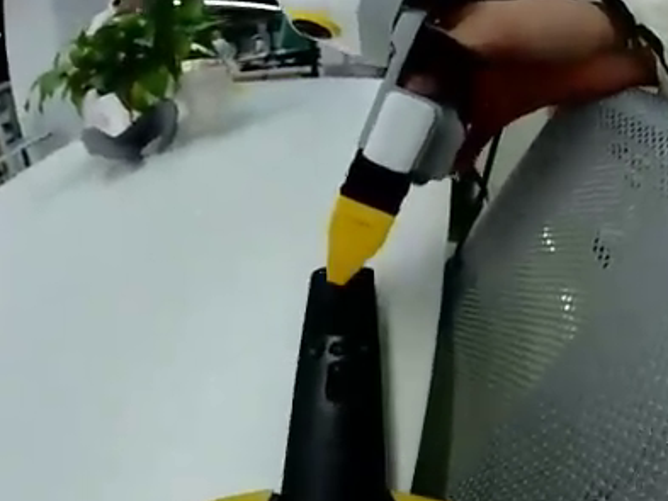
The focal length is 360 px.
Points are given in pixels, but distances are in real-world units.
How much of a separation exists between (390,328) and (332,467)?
3.70 inches

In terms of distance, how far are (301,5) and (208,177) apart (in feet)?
0.954

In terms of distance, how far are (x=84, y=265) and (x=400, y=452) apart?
29.2 centimetres

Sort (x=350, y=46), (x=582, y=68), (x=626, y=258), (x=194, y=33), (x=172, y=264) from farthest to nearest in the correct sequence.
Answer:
(x=194, y=33), (x=172, y=264), (x=350, y=46), (x=582, y=68), (x=626, y=258)

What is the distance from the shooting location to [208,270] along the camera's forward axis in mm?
242

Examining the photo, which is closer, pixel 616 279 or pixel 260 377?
pixel 616 279

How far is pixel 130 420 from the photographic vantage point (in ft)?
0.462

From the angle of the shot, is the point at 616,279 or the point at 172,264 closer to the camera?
the point at 616,279

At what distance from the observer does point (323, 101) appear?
2.602 ft

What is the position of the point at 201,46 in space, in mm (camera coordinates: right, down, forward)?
(-238, -386, 554)

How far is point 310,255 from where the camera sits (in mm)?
251

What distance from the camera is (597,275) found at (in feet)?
0.367

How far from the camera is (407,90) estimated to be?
129 millimetres

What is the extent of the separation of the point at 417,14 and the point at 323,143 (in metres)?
0.372

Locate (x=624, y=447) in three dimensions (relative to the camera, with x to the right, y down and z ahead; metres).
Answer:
(0.088, 0.054, 0.068)

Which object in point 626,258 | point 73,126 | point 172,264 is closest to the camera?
point 626,258

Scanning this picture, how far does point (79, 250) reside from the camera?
0.286 metres

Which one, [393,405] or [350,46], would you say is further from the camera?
[350,46]

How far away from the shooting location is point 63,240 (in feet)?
1.012

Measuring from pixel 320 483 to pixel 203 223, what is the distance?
25.5cm

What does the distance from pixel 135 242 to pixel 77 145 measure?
2.675ft

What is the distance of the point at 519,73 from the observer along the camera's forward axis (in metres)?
0.133

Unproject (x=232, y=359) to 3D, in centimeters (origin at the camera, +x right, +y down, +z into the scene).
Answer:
(-5.3, 5.5, 17.4)
